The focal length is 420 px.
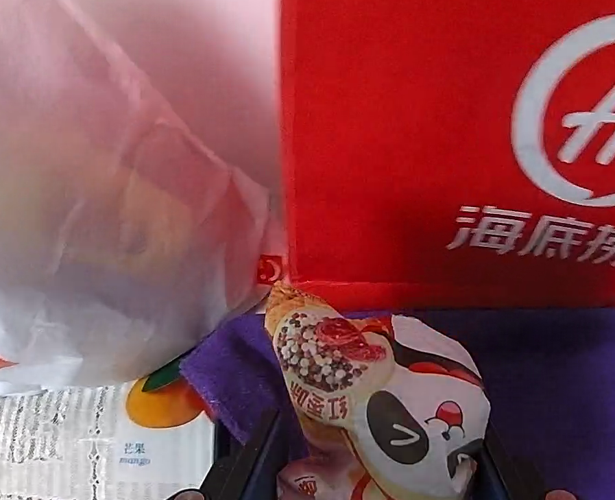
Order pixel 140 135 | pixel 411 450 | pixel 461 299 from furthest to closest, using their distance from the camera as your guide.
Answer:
pixel 461 299, pixel 140 135, pixel 411 450

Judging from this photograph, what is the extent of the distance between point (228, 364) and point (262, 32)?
0.528 ft

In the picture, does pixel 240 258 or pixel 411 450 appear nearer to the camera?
pixel 411 450

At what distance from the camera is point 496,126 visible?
0.119 m

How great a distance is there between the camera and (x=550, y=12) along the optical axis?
0.086 meters

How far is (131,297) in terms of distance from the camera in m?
0.152

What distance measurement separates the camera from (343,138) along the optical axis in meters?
0.126

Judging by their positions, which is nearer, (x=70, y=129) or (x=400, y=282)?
(x=70, y=129)

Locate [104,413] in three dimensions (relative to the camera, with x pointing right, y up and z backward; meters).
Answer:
(-0.111, -0.081, -0.195)

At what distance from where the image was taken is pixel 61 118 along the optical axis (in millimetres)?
113

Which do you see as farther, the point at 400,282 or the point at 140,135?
the point at 400,282

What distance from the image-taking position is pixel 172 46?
197 mm

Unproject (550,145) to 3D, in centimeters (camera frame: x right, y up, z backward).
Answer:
(7.9, 3.8, -12.2)

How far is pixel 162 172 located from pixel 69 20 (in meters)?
0.073

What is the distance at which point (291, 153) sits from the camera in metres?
0.131

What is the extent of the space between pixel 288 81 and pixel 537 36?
7.0 cm

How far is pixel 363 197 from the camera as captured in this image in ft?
0.481

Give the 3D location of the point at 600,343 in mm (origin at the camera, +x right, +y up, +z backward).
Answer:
(174, -52, -204)

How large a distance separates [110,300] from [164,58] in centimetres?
13.2

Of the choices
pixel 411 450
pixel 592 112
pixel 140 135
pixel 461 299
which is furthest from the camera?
pixel 461 299

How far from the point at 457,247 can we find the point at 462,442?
0.338 feet

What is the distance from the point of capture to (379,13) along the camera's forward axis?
9.3 centimetres

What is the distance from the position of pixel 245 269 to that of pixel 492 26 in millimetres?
164
